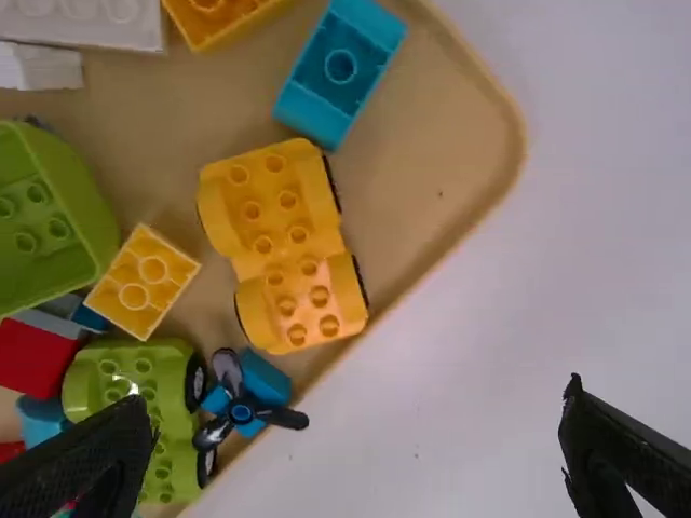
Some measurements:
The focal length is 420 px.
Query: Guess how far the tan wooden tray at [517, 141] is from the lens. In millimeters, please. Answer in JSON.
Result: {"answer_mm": 203}
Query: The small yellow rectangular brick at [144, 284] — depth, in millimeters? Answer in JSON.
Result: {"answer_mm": 192}
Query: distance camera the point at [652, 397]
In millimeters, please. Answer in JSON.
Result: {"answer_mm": 258}
